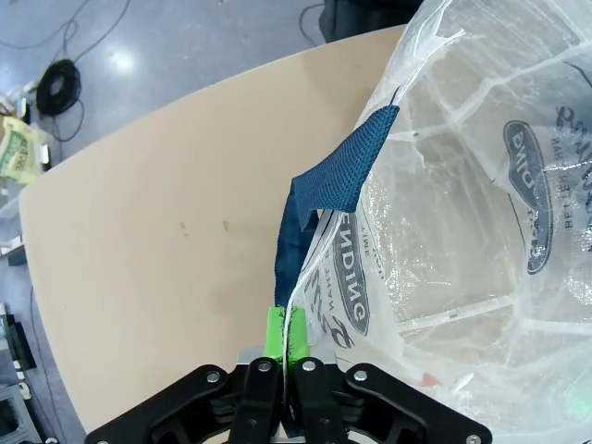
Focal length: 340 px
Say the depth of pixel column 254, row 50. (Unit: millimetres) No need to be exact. 1389 mm.
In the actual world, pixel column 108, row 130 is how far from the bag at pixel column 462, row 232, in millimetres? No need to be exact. Around 1658 mm.
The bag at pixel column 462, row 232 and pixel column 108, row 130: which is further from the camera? The farther one is pixel column 108, row 130.
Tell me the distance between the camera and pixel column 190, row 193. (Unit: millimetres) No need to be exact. Its depth is about 417 mm.
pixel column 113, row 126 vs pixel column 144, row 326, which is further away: Farther: pixel column 113, row 126
